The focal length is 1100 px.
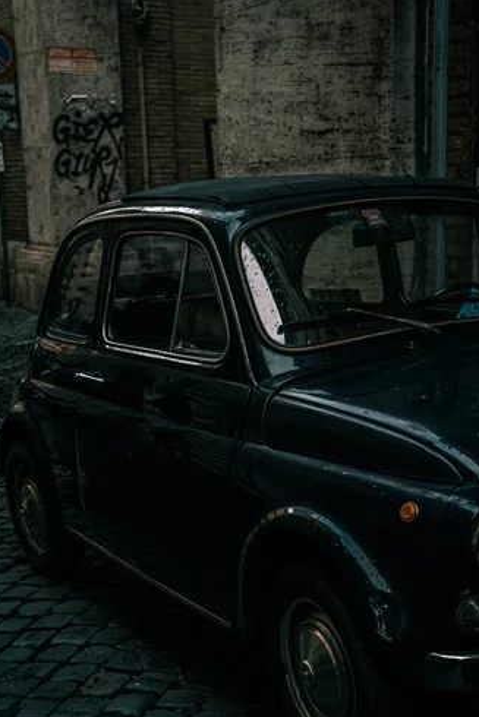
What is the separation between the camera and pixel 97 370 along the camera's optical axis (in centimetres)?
454

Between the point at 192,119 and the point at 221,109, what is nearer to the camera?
the point at 221,109

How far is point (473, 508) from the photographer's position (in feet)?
9.06

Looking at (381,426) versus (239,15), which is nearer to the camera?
(381,426)

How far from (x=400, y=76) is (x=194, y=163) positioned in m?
8.96

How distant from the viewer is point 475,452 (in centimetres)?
286

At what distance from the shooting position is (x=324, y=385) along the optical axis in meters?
3.40

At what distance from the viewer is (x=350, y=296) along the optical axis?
154 inches

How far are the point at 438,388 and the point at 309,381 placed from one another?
0.43 metres

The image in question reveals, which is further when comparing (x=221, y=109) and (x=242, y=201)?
(x=221, y=109)

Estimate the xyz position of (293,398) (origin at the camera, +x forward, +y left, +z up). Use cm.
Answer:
(339, -17, -12)

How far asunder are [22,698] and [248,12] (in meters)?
8.11

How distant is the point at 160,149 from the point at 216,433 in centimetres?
1386

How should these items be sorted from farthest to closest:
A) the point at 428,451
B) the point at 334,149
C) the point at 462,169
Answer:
the point at 334,149
the point at 462,169
the point at 428,451

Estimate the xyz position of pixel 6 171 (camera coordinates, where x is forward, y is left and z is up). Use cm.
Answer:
(1791, 377, 302)

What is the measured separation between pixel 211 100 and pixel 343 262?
562 inches

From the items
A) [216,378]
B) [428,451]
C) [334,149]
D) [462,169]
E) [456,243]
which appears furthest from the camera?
[334,149]

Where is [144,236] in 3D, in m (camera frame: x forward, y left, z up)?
(4.36, 0.38, 0.48)

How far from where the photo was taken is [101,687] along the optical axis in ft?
13.4

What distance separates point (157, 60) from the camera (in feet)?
55.6

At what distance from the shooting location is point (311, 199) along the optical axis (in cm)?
395

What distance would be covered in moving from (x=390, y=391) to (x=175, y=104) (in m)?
14.6

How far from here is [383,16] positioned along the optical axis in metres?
8.99
